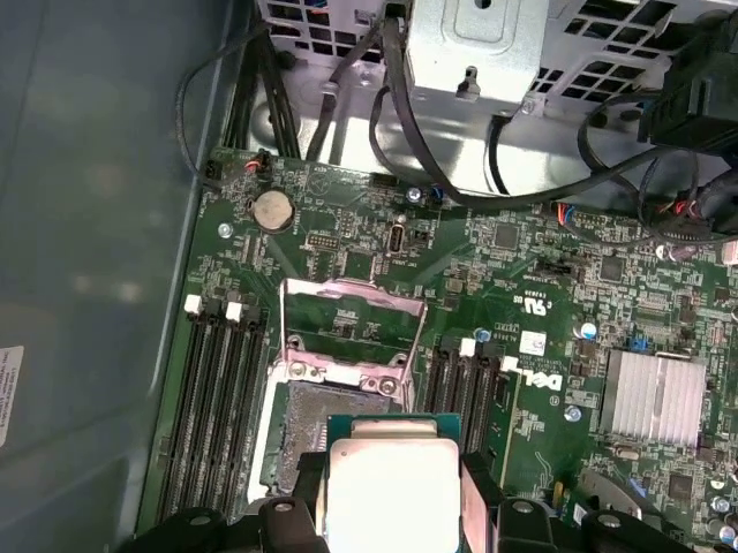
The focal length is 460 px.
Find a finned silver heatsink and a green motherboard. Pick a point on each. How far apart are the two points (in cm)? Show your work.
Finned silver heatsink: pixel (652, 403), depth ≈ 22.7 cm
Green motherboard: pixel (505, 282), depth ≈ 24.0 cm
Difference across the image ≈ 9.2 cm
Depth difference = 24.0 - 22.7 = 1.3 cm
Straight-line distance = √(difference across the image² + depth difference²) = √(9.2² + 1.3²) = 9.3 cm
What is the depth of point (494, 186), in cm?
25.6
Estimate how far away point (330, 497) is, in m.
0.145
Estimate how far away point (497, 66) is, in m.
0.163
